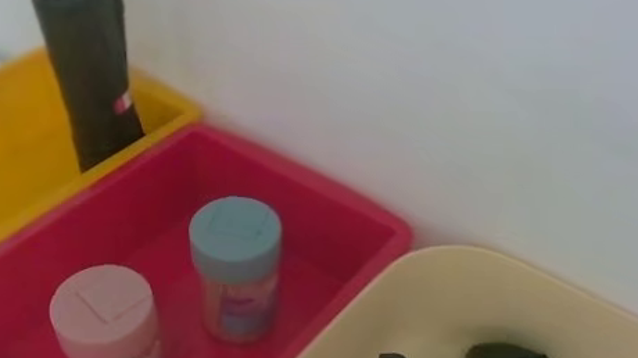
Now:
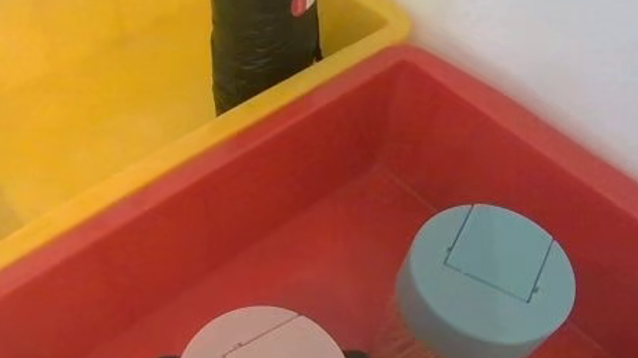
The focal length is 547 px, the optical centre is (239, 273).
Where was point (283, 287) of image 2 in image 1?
hidden
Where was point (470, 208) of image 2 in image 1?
[223, 200]
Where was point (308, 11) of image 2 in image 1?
[128, 110]
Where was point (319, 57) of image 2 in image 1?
[143, 136]
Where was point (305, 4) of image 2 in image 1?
[124, 106]
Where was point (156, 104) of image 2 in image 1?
[44, 188]
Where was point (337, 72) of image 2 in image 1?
[155, 142]
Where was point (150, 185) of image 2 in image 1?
[38, 220]
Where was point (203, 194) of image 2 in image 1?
[74, 224]
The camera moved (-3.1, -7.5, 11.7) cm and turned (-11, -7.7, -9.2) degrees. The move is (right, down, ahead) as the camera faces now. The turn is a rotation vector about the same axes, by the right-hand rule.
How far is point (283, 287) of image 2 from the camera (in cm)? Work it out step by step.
In image 1: hidden, so can't triangulate
Depth ≈ 25.3 cm
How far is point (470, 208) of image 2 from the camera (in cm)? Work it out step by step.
In image 1: (223, 200)
Lens distortion: small
Corrected for the turn = (223, 200) rotated by (11, 7.7, 9.2) degrees = (319, 93)
Disparity in x = 319 - 470 = -151 px
Pixels from centre = 319 - 239 = 80 px
Depth = (focal length · move right - pixels from centre · move ahead) / disparity = (547 · (-3.1) - 80 · 11.7) / (-151) = (-1695.7 - 936) / (-151) = -2631.7 / (-151) = 17.4 cm
